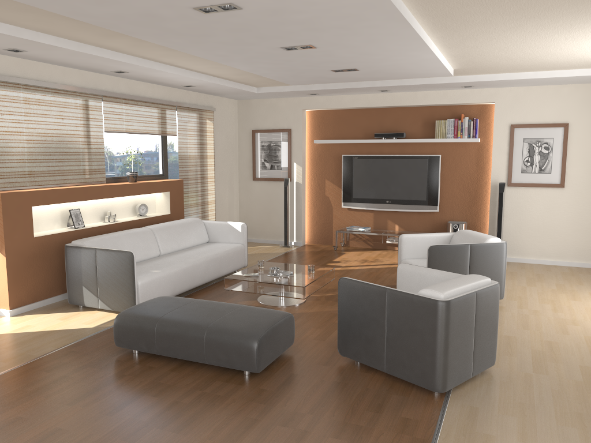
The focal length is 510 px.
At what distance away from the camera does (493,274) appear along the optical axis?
5.32 meters

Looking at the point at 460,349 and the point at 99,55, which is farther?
the point at 99,55

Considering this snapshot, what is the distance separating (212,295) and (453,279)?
2991mm

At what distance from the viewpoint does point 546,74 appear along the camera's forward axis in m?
6.35

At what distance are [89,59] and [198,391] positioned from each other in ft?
11.6

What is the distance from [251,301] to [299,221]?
3474 mm

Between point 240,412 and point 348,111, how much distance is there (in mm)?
6235

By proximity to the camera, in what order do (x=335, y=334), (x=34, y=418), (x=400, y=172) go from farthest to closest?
(x=400, y=172) > (x=335, y=334) > (x=34, y=418)

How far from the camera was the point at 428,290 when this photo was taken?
333 centimetres

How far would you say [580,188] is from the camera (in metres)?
7.06

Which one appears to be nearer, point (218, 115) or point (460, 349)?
point (460, 349)

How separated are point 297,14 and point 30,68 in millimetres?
3191

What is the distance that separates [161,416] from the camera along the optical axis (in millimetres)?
3091

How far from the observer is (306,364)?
385 centimetres

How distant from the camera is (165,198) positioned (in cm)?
724

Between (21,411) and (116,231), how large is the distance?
11.0 ft

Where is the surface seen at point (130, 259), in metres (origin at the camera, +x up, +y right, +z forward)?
(-0.36, -1.56, 4.84)

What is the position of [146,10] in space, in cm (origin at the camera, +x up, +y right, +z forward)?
(139, -99, 338)

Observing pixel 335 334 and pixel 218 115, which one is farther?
pixel 218 115

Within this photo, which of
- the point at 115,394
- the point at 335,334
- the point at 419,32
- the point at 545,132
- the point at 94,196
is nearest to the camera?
the point at 115,394

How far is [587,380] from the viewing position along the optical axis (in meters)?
3.57

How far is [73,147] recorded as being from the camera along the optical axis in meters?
5.70

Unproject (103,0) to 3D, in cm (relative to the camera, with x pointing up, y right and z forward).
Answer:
(136, -119, 315)
